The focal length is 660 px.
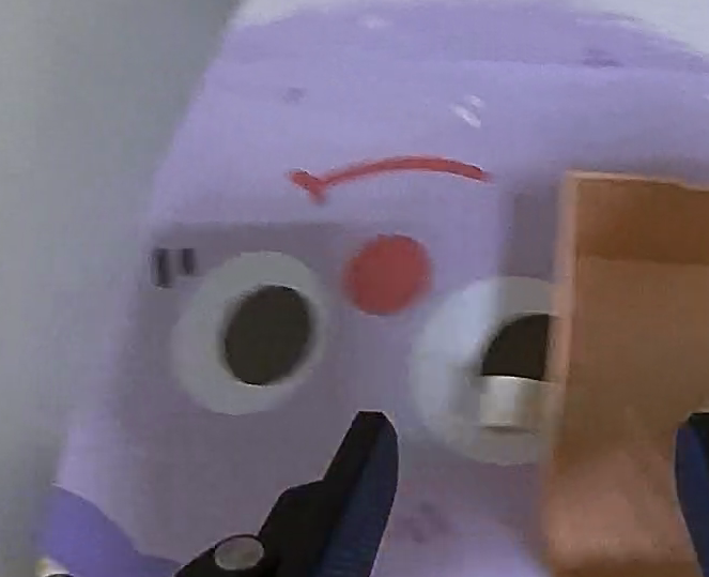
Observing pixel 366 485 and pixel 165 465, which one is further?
pixel 165 465

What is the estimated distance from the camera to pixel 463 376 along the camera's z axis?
220 mm

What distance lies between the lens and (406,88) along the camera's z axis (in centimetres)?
29.0

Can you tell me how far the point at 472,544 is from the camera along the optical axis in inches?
7.63

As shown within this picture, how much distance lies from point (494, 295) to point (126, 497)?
0.529 ft

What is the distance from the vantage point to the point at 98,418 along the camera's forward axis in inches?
10.16

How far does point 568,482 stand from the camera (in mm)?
189

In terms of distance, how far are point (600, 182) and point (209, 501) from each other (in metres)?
0.172

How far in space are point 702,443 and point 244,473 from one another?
17.1 cm

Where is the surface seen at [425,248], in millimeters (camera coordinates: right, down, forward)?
(27, -15, 248)

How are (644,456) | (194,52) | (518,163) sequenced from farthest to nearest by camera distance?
(194,52) → (518,163) → (644,456)

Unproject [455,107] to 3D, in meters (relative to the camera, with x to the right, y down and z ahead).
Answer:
(0.042, -0.079, 0.277)

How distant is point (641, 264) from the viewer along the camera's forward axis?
0.701 feet

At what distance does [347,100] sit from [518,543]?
0.672 feet

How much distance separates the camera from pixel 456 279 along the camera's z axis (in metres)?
0.238

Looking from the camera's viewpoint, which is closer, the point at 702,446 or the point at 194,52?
the point at 702,446

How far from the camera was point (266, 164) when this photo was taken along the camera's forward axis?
11.51 inches

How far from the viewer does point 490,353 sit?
22.1 cm

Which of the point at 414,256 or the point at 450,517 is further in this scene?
the point at 414,256

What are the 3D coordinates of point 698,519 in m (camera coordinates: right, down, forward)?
(0.053, 0.038, 0.090)

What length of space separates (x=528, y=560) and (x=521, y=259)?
0.107 metres

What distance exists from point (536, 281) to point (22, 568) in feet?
2.522

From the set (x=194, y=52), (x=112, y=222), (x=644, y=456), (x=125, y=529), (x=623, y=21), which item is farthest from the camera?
(x=194, y=52)
